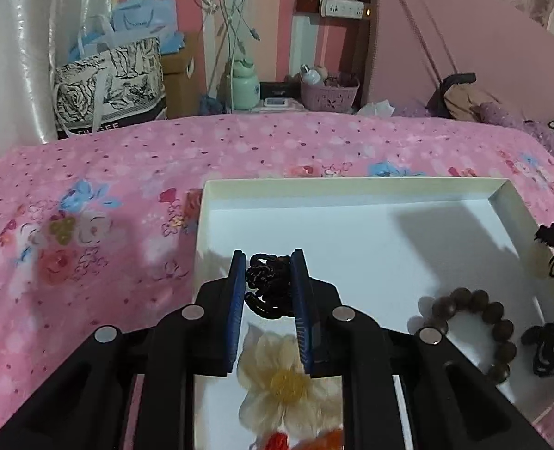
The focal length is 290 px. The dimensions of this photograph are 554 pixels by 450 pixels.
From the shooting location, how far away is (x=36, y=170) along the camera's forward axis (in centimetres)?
23.5

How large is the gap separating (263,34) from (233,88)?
19.7 cm

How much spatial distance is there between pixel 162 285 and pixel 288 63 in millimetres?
830

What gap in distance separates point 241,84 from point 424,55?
61.5cm

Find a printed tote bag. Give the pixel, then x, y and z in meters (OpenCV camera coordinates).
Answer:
(110,89), at (-0.309, -0.242, 0.419)

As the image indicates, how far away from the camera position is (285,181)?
0.215 m

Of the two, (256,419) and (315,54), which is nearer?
(256,419)

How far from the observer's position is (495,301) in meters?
0.188

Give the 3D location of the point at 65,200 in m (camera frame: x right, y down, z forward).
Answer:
(-0.191, -0.017, 0.207)

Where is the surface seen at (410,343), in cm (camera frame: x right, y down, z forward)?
(3.7, 3.4, 6.8)

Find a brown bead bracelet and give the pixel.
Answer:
(494, 316)

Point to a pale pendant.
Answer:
(538, 260)

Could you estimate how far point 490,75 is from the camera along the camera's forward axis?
0.755 metres

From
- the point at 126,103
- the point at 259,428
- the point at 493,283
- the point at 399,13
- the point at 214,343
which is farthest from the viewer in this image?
the point at 399,13

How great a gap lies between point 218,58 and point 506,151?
802mm

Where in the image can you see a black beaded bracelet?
(267, 286)

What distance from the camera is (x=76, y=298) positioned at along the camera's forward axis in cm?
16.7

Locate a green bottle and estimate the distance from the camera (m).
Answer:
(245,85), 0.813 m

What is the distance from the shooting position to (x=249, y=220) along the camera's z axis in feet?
0.732

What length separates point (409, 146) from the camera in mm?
303

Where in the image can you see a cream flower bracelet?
(291, 385)

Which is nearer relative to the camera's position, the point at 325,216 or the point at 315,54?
the point at 325,216

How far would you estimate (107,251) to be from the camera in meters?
0.193
